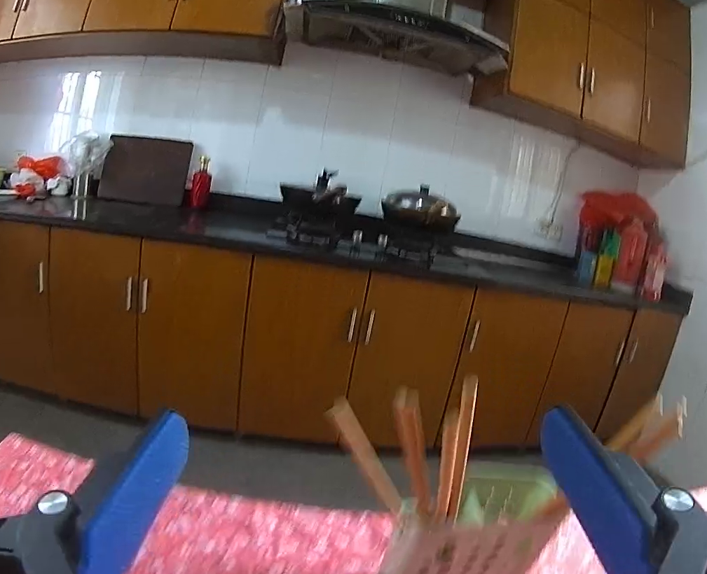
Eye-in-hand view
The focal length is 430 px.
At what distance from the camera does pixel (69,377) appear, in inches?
53 in
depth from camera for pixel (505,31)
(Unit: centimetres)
150 cm
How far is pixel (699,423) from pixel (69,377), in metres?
2.64 m
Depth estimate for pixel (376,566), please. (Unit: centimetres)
36 cm
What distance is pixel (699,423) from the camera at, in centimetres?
140 cm
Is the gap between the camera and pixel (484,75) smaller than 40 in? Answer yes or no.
No
